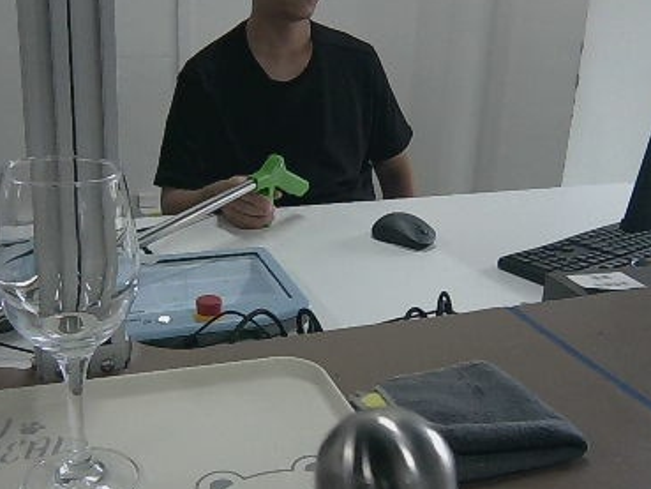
- pixel 362,188 distance from viewpoint: 1.78 m.
- pixel 597,46/pixel 237,442 farther from lens: Pixel 597,46.
- pixel 390,126 distance from lens: 1.82 m.
